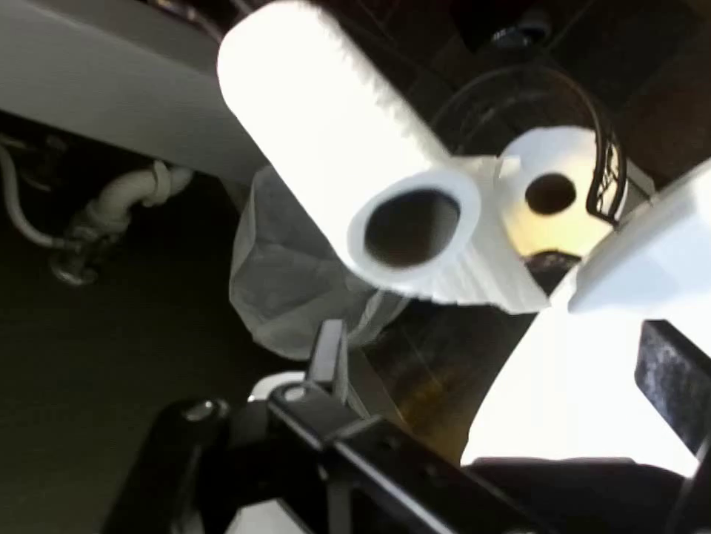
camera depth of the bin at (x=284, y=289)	784 mm
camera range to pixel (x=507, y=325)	782 mm
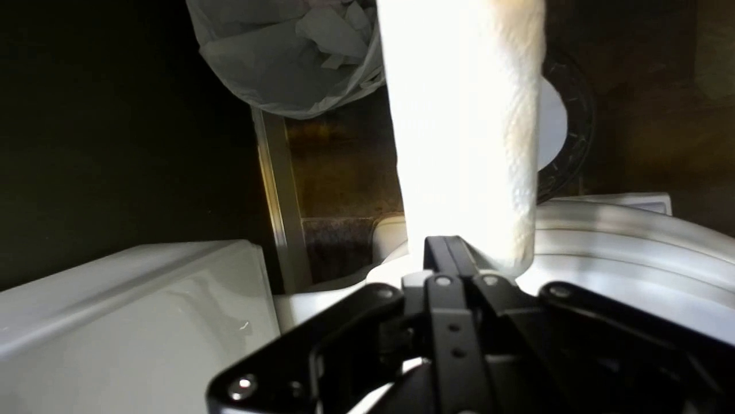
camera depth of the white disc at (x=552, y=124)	437 mm
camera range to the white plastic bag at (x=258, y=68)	626 mm
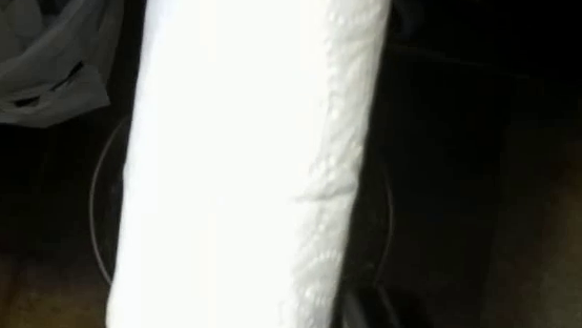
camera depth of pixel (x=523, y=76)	845 mm
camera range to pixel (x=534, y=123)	833 mm
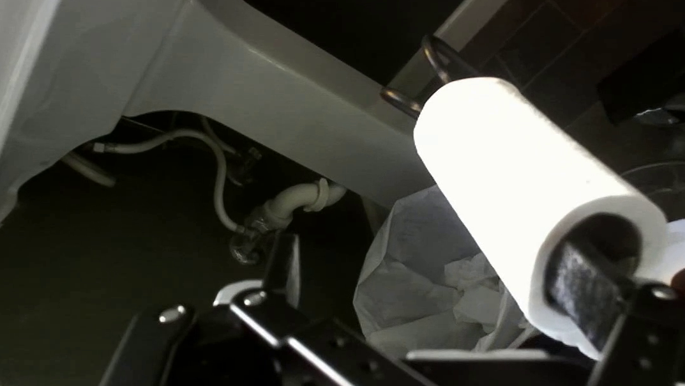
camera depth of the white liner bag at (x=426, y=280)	795 mm
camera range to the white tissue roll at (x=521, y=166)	168 mm
